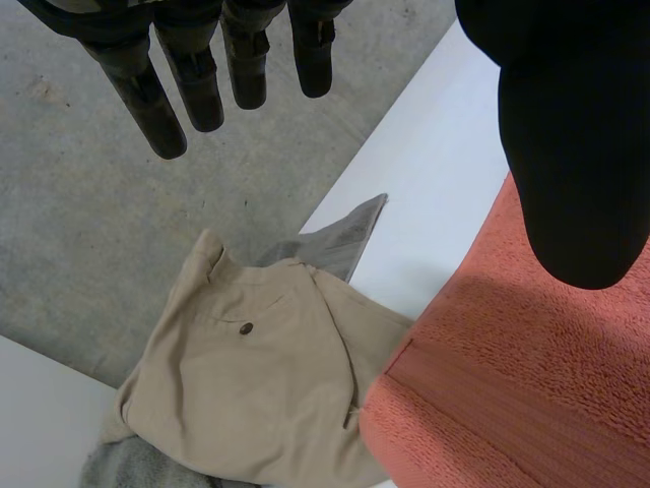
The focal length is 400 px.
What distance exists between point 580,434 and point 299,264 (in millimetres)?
334

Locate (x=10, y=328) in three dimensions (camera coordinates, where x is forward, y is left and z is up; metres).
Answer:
(0.571, 0.456, -0.118)

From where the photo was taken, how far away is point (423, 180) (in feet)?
1.363

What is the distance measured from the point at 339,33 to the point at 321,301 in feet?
1.547

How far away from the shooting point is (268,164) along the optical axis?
64.2 centimetres

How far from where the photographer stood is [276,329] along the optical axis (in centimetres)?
39.2

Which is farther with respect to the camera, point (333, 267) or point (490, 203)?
point (333, 267)

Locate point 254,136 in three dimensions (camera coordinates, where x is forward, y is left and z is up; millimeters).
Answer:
(627, 113, 174)

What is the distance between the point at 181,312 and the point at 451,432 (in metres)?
0.296

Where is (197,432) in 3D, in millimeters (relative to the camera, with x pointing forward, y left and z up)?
(321, 104, -150)

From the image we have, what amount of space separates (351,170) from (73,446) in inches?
21.07

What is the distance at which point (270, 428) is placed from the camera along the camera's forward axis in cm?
29.3

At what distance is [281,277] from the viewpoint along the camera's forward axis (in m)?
0.461

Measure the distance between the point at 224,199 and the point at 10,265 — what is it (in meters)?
0.311

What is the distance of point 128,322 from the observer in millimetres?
620

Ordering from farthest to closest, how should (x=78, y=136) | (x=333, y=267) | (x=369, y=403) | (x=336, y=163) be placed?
1. (x=336, y=163)
2. (x=78, y=136)
3. (x=333, y=267)
4. (x=369, y=403)

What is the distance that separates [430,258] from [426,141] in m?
0.200

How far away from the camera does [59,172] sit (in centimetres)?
55.4

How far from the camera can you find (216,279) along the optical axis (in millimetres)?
466

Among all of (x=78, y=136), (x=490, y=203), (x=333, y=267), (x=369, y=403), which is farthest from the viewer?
(x=78, y=136)

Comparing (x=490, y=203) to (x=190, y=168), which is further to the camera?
(x=190, y=168)

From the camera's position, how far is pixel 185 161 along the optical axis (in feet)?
1.976

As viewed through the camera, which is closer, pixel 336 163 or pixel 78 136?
pixel 78 136
